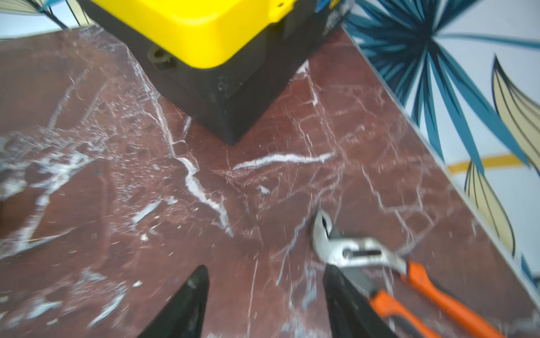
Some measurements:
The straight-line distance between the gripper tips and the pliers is 13 cm.
